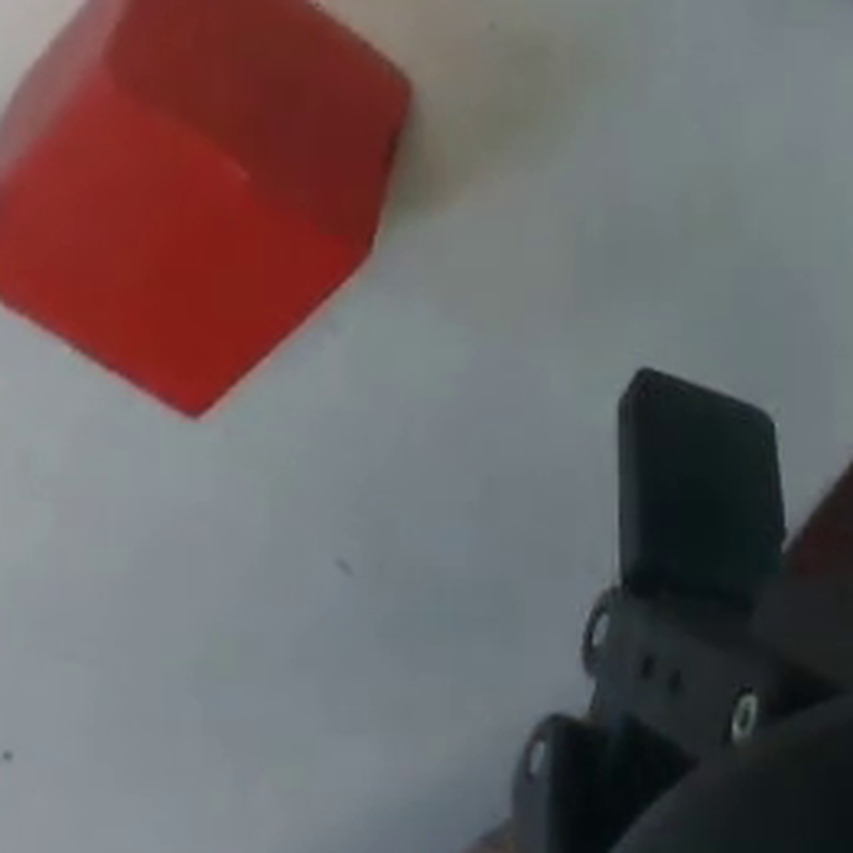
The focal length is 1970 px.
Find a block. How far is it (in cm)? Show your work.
Pixel: (183, 177)
Opposite edges: (62, 336), (317, 10)
Span in pixels = √((317 − 62)² + (336 − 10)²) = 414 px
True span ≈ 6.7 cm
Depth = focal length × true span ÷ span in pixels = 1970 × 6.7 ÷ 414 = 31.9 cm
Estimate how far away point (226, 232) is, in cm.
30.1
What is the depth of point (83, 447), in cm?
40.4
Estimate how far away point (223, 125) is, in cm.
29.5
